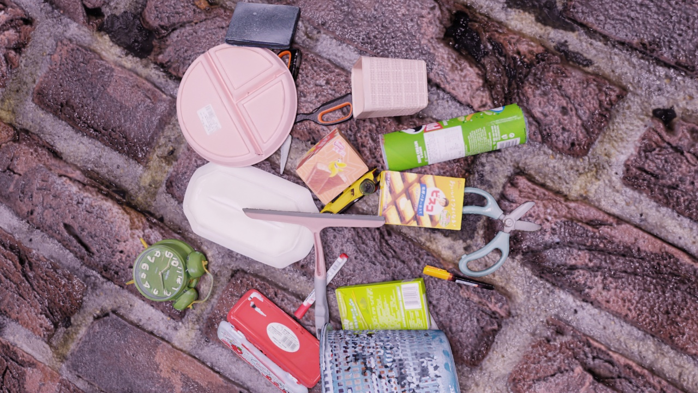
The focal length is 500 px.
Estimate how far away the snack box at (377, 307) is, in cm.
86.6
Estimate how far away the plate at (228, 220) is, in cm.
91.2
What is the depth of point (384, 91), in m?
0.789
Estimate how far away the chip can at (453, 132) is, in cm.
83.8
